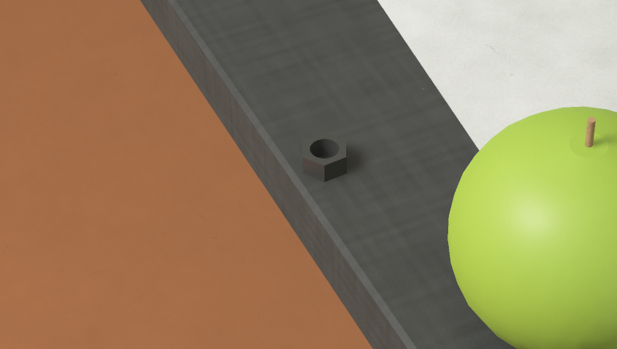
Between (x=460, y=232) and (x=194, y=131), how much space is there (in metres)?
1.445

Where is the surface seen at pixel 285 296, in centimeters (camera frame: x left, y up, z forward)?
(2.3, -12.3, 180.4)

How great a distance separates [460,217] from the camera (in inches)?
22.10

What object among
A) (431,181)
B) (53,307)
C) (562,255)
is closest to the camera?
(562,255)

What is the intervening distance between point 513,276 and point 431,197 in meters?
0.107

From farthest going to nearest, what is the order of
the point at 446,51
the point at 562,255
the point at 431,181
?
the point at 446,51
the point at 431,181
the point at 562,255

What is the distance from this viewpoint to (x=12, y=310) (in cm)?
179.8

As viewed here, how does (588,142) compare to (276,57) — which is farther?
(276,57)

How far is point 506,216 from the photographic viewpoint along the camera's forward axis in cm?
54.5

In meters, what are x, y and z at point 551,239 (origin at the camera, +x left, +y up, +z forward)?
(-0.073, -0.020, 0.537)

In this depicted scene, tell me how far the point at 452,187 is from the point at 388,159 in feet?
0.091

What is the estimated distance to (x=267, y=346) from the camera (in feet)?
5.755

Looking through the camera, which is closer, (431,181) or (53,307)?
(431,181)

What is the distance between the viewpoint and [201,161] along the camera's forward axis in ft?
6.421

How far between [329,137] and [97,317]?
1.159 metres

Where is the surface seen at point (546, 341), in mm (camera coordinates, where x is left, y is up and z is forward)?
(-74, -52, 553)

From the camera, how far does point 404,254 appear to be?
0.626 metres

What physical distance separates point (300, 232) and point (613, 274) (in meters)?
0.164

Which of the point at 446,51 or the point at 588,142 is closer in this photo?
the point at 588,142

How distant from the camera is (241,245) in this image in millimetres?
1859

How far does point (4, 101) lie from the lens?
80.32 inches

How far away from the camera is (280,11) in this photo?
2.399 feet

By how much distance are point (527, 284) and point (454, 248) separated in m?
0.033
